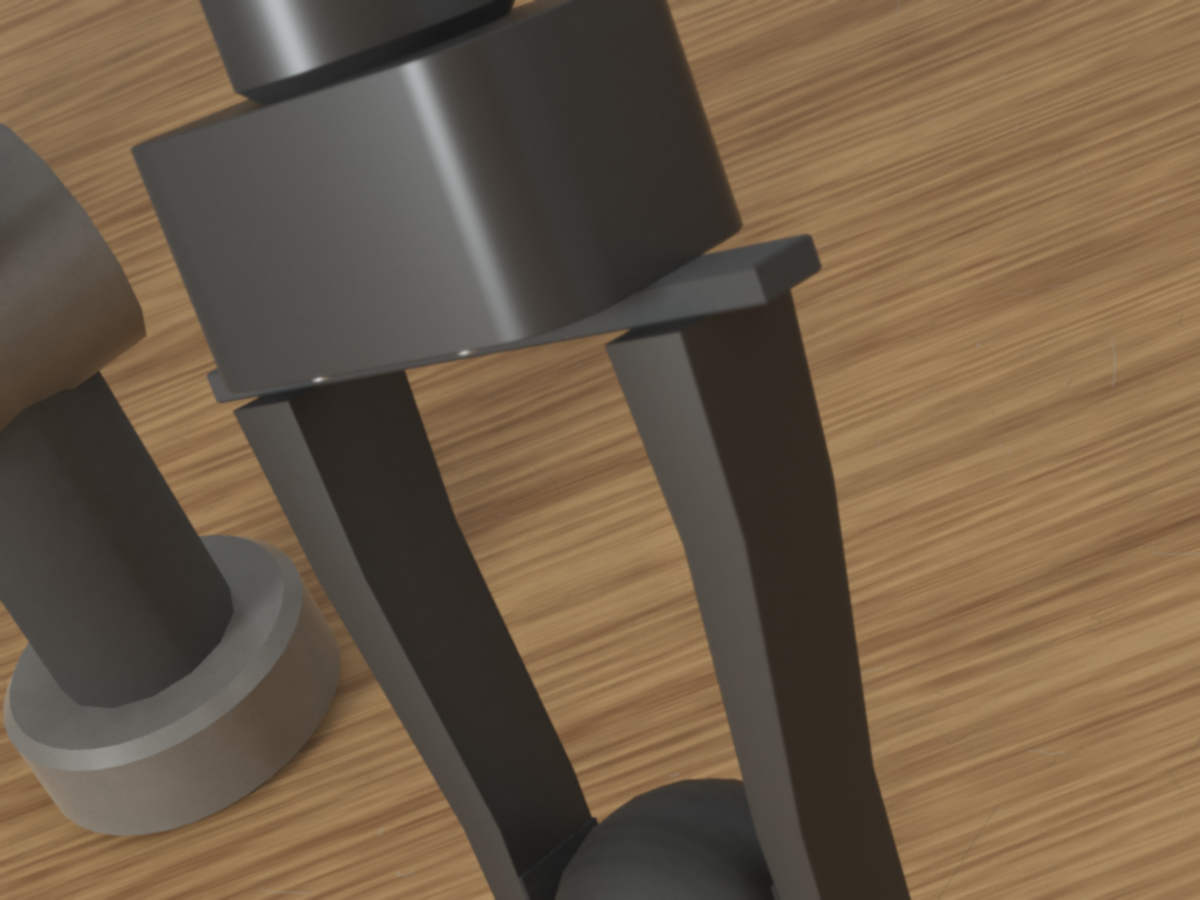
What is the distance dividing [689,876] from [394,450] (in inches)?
3.58

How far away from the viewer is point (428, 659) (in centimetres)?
41.3

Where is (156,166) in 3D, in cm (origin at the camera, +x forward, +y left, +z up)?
(37.6, 7.0, 4.5)

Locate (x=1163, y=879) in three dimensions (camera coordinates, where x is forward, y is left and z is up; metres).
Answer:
(0.532, -0.126, -0.096)

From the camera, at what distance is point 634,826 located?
0.398 m

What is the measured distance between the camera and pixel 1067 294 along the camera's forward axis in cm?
71.1

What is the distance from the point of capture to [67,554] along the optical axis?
0.626 metres

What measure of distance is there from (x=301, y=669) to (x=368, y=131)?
344mm

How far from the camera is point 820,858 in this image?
1.222ft

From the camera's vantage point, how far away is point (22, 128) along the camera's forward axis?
1.085 meters

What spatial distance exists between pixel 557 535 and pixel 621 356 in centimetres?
36.2

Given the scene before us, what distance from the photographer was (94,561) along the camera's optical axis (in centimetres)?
63.1

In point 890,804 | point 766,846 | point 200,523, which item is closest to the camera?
point 766,846

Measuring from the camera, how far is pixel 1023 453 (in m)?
0.662

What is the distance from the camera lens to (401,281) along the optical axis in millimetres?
351

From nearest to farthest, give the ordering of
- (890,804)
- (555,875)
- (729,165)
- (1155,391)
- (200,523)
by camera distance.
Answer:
(555,875)
(890,804)
(1155,391)
(200,523)
(729,165)

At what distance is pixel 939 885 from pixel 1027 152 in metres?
0.306

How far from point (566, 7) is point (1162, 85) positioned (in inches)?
18.94

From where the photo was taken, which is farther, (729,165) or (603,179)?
(729,165)

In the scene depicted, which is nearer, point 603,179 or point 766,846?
point 603,179

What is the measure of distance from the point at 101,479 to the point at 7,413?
3.6 centimetres

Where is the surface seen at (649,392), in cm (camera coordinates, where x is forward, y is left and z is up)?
(34.8, -0.7, 0.8)

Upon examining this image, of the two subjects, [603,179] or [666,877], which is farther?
[666,877]
